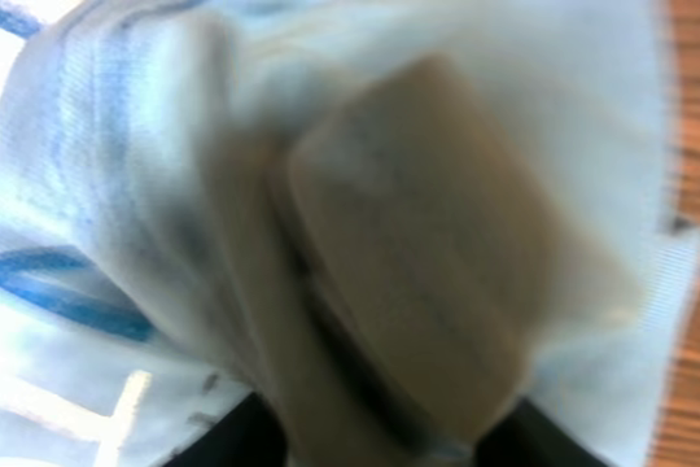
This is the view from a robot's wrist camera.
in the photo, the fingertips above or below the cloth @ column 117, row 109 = Below.
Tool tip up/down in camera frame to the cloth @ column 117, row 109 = Up.
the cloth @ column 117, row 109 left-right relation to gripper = Left.
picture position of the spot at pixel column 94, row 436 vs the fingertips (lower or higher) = Lower.
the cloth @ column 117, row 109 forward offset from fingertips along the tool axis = 1.0 inches.
